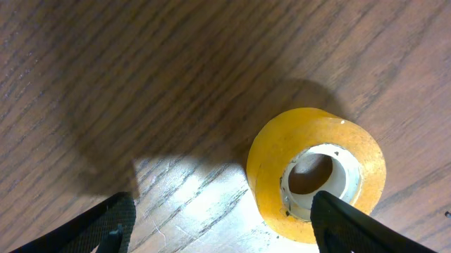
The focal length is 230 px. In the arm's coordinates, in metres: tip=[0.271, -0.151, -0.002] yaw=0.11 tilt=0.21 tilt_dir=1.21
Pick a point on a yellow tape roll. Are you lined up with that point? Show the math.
Yellow tape roll: at (306, 132)
Spot straight below the gripper: (220, 192)
Offset right in the picture ≈ 0.030 m
Offset up in the picture ≈ 0.035 m
Picture right, in the arm's axes = (cos(yaw), sin(yaw)) = (cos(0.11), sin(0.11)) = (0.994, 0.110)
Picture up, in the arm's axes = (-sin(yaw), cos(yaw)) = (-0.110, 0.994)
Move = offset right × picture right + offset up × picture up = 0.030 × (0.994, 0.110) + 0.035 × (-0.110, 0.994) = (0.026, 0.038) m
Target = tip + move = (0.271, -0.151) + (0.026, 0.038) = (0.297, -0.113) m
Distance to move = √(0.026² + 0.038²) = 0.046 m
Lined up (within 0.02 m)? 0.046 ≥ 0.02, so no
